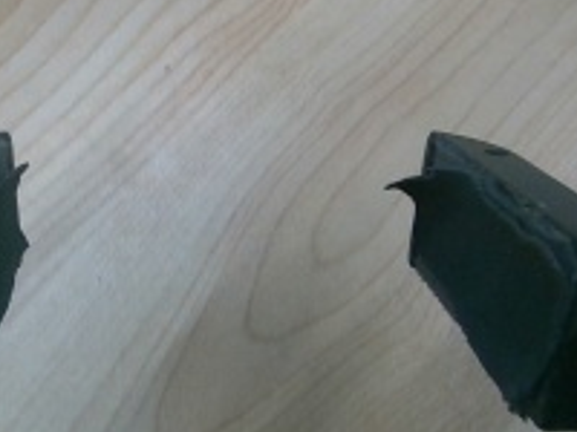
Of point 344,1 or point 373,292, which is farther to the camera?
point 344,1

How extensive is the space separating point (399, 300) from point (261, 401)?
0.117 feet

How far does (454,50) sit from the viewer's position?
155 millimetres

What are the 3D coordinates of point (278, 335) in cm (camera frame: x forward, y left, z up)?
(13.6, 0.3, -2.5)

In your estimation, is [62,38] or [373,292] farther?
[62,38]

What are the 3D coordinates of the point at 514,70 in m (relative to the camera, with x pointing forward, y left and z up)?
(0.153, -0.051, 0.034)

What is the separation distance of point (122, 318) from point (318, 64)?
7.7 centimetres

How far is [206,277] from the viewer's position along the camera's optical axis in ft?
0.460

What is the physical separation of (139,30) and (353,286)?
0.087 meters

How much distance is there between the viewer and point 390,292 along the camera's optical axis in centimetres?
13.8

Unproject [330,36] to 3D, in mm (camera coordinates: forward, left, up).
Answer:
(159, -10, 45)

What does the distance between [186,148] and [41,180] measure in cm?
3.8

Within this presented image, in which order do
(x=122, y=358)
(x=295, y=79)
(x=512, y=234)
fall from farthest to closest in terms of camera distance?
(x=295, y=79) → (x=122, y=358) → (x=512, y=234)

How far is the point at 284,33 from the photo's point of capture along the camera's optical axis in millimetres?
159

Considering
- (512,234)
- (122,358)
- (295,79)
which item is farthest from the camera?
(295,79)

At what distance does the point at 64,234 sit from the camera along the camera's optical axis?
0.475 ft

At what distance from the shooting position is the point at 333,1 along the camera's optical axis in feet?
0.530

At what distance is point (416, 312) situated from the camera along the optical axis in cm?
13.7

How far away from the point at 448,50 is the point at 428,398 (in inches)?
3.14

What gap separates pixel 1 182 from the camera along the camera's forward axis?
0.302 feet

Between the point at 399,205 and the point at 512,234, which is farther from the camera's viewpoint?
the point at 399,205

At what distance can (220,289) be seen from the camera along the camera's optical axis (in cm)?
13.9

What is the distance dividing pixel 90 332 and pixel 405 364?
67 mm
